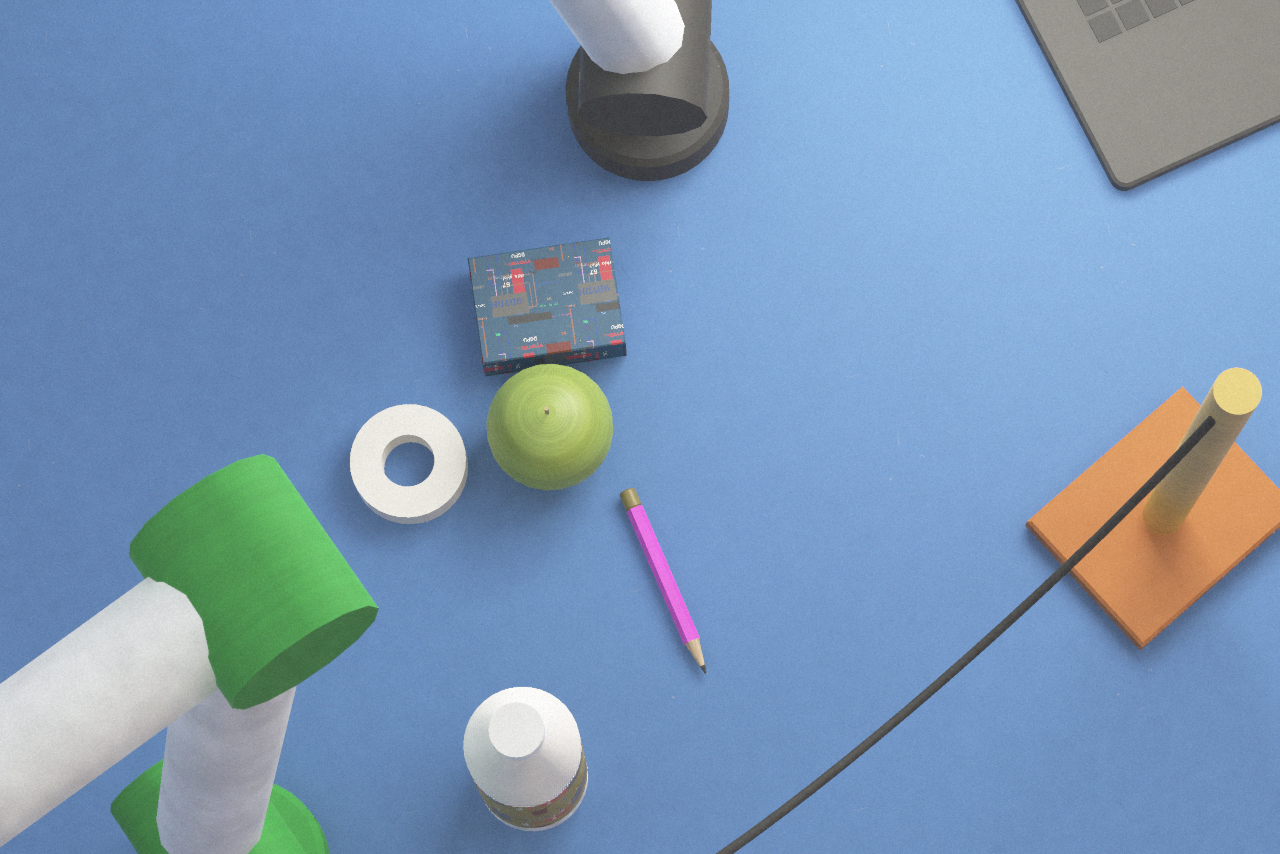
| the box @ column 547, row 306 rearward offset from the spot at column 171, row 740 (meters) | 0.40 |
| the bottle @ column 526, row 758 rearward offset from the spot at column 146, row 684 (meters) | 0.42 |
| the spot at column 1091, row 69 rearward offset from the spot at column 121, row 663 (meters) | 0.67 |
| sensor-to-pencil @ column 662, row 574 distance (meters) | 2.01 |
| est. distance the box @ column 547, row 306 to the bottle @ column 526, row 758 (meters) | 0.32 |
